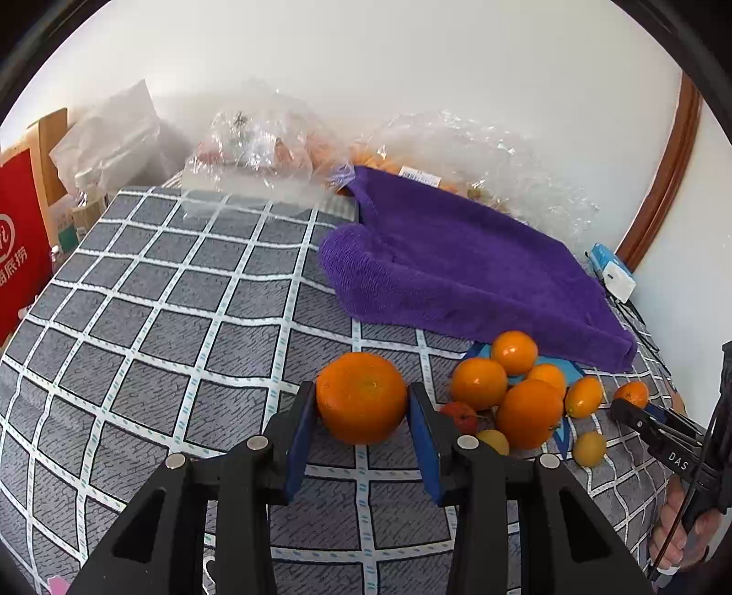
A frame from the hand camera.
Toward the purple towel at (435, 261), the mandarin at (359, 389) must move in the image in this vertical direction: up.
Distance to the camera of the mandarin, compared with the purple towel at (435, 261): closer.
